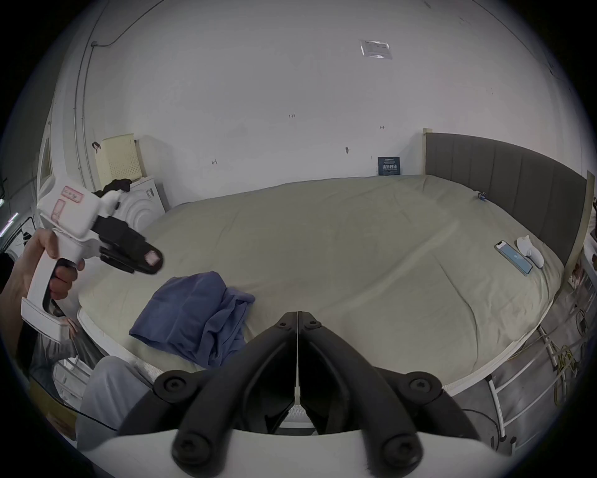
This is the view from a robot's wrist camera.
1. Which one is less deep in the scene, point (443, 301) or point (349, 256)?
point (443, 301)
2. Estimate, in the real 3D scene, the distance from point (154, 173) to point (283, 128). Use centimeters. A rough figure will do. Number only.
127
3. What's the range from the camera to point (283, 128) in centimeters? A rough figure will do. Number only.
104
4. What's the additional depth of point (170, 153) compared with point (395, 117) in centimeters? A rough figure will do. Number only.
22
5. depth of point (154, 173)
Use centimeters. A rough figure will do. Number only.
122
